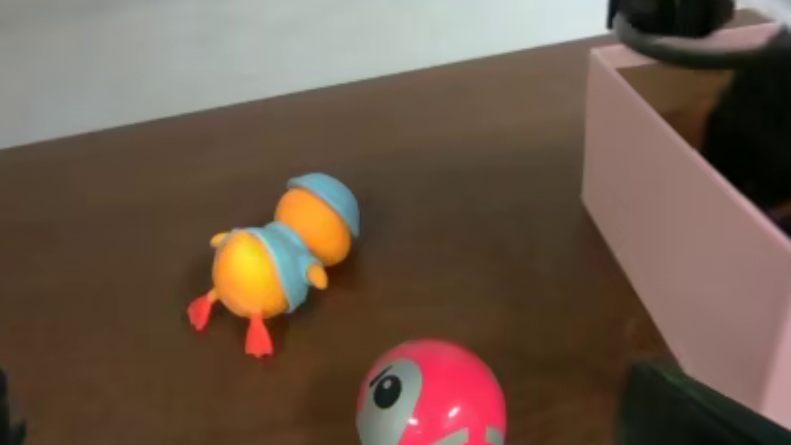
How much higher or lower than the tool line is the ball, as seen by the wrist camera? (in cm) Positive means down.
+10.5
The ball — how far ahead of the fingertips along the approach axis? (in cm)
9.3
left or right of the gripper, the orange-and-blue duck toy at pixel <271, 259>?
left
Need depth of the orange-and-blue duck toy at pixel <271, 259> from the camera. (in cm)
33.6
How far left or right of the fingertips is the ball? (in cm) Count right as positive.
+3.9
